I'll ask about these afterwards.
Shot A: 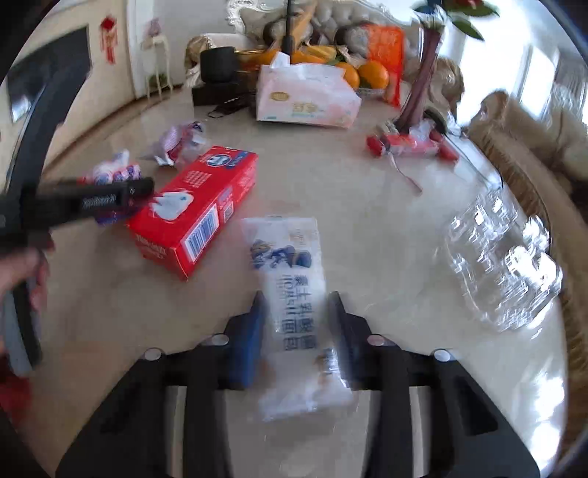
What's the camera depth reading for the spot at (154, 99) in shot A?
218.9 cm
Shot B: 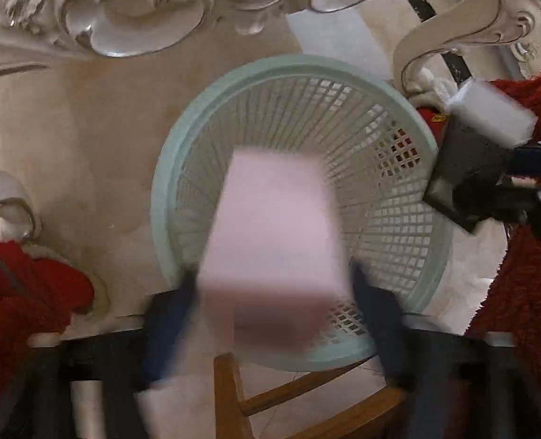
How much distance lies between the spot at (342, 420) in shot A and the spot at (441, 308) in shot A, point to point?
9.8 cm
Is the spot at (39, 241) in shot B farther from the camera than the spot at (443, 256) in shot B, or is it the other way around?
the spot at (39, 241) in shot B
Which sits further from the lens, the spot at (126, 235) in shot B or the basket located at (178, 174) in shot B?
the spot at (126, 235) in shot B
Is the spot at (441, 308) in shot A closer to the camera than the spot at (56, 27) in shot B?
no
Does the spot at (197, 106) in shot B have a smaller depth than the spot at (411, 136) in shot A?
yes
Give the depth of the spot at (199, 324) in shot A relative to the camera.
11.5 cm
